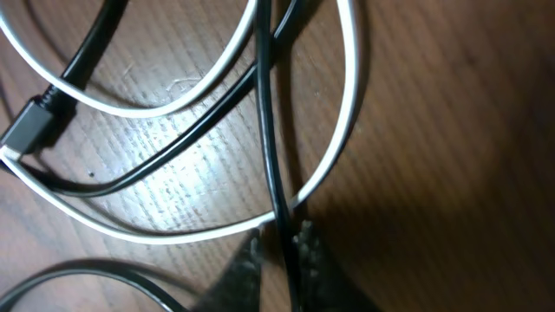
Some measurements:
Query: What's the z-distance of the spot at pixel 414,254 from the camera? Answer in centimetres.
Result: 9.2 cm.
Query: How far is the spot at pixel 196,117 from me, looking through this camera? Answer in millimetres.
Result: 97 mm.
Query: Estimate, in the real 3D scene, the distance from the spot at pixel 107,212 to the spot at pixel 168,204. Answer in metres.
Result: 0.027 m.
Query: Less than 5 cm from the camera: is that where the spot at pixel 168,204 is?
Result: No.
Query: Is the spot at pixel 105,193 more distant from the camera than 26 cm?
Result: No.
